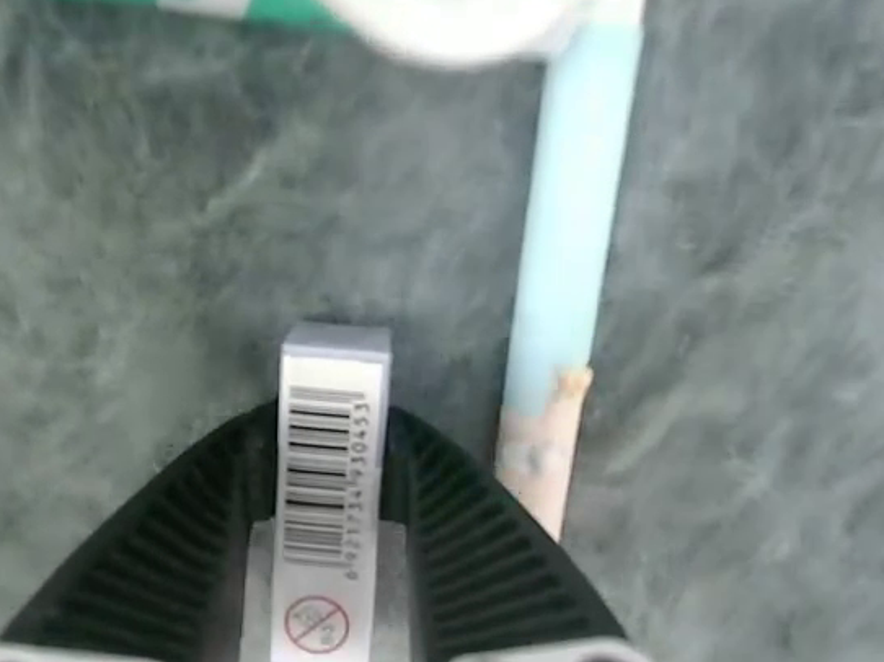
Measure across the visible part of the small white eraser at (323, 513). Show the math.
Actual span ≈ 1.6 cm
Edges: (277, 512), (378, 515)
Apparent span = sqrt((378 - 277)^2 + (515 - 512)^2) = 101 px
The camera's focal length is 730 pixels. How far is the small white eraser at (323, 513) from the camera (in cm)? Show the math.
Depth = focal length * actual span / apparent span = 730 * 1.6 / 101 = 11.6 cm
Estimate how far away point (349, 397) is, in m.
0.109
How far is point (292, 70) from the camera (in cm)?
10.9
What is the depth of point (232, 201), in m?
0.114
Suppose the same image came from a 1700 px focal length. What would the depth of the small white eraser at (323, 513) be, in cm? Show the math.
Depth = focal length * actual span / apparent span = 1700 * 1.6 / 101 = 26.9 cm
